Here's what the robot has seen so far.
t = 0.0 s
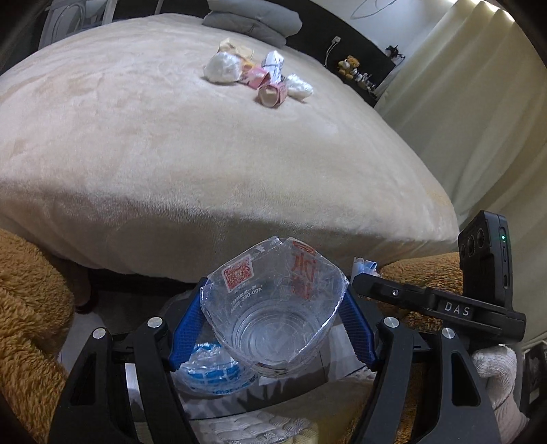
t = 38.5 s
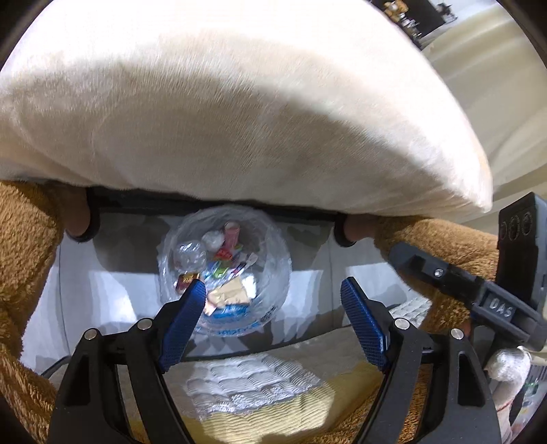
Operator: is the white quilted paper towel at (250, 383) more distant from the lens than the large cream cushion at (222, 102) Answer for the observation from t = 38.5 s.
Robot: yes
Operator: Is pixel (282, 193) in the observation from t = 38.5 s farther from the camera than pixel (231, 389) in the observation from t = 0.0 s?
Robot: no
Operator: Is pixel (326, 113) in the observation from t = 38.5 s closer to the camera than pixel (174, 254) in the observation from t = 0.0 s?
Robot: yes
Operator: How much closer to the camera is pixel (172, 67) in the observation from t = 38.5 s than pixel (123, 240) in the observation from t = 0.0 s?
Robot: 92 mm
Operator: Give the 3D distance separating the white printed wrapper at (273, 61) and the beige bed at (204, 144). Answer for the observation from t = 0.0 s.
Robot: approximately 236 mm
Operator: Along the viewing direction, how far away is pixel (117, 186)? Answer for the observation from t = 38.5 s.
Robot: approximately 158 mm
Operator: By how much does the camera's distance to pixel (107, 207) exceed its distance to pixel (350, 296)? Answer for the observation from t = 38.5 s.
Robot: approximately 242 mm
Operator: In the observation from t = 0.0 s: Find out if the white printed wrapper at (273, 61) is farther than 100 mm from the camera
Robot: yes
